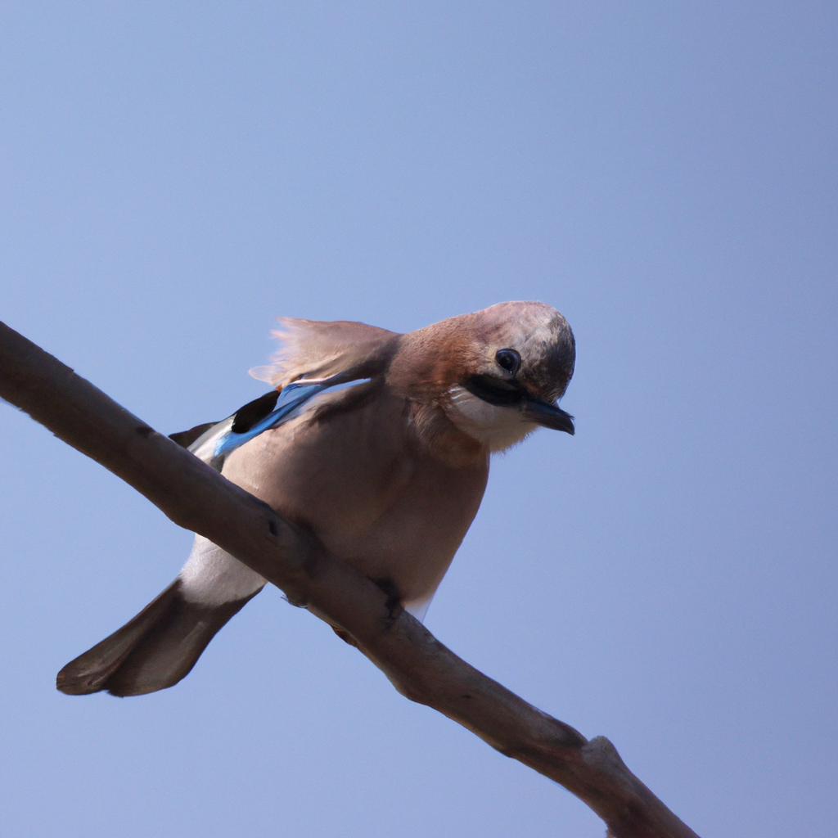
Across, is the bird bigger than 200 millimeters? -> no
